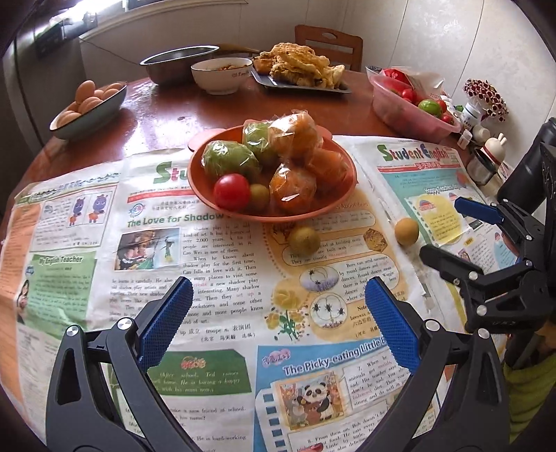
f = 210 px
Input: Which sits in front relative to the camera, the red tomato at (231, 191) or the metal basin at (174, 66)?
Output: the red tomato
Input: How far is the small yellow-green fruit at (259, 195) from where the picture was taken?
Output: 167 mm
Input: Check: the orange plate at (334, 204) nearer than 80 mm to camera? Write 1 for yes and 0 for no.
Output: 0
Input: What distance separates the point at (364, 386) from the camera?
Output: 106 mm
Input: Find the distance between the small yellow-green fruit at (259, 195) and the red tomato at (231, 191).
Output: 27 mm
Input: Distance of the point at (155, 67) from the lens?
Output: 295 mm
Input: Is distance camera to the point at (399, 286) smaller than 200 mm? Write 1 for yes and 0 for no.
Output: 1
